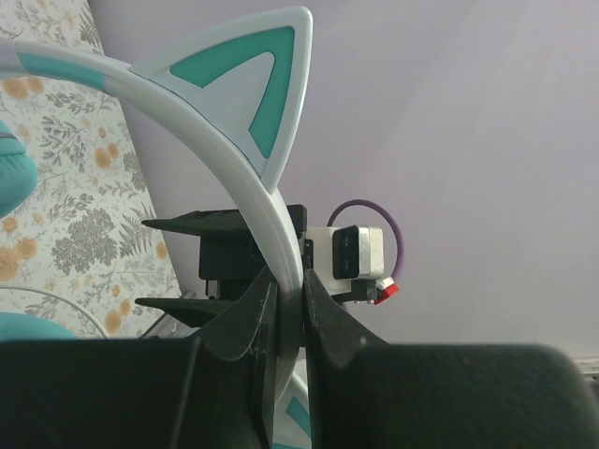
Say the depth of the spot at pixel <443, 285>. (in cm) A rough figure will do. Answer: 82
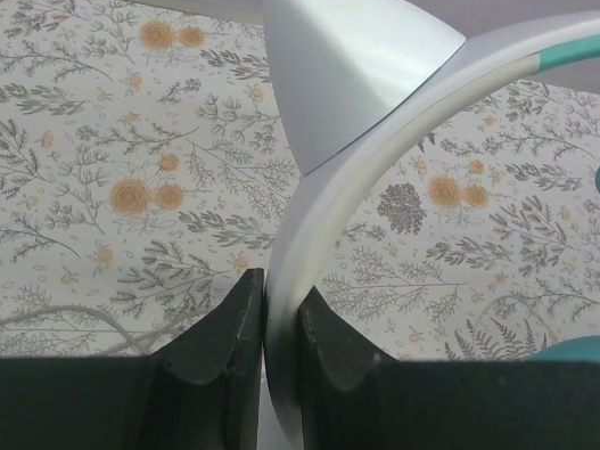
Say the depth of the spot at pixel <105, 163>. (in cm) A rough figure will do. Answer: 47
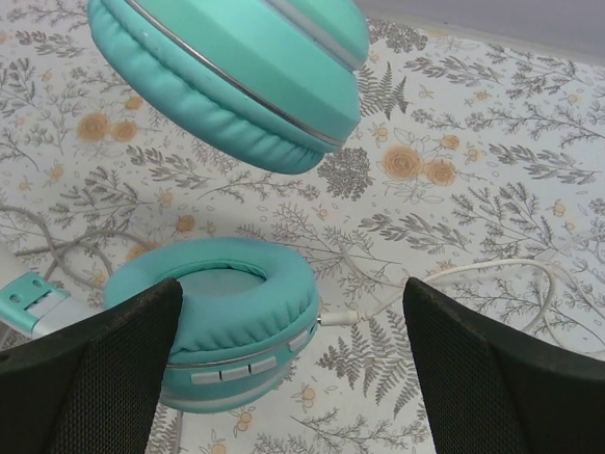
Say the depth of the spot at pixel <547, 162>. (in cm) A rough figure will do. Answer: 43
